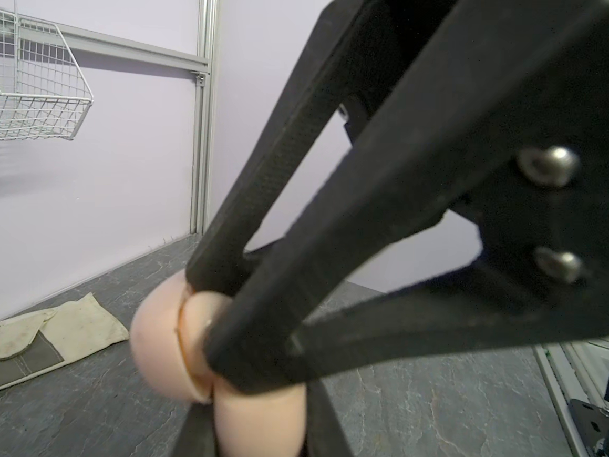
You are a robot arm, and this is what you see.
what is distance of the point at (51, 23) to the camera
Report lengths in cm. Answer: Roughly 43.3 cm from the viewpoint.
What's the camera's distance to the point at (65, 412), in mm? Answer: I'd say 360 mm.
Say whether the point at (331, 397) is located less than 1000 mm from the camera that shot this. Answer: Yep.
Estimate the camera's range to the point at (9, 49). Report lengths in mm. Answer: That's 402 mm.
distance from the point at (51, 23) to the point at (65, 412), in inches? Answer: The distance is about 18.5 in.
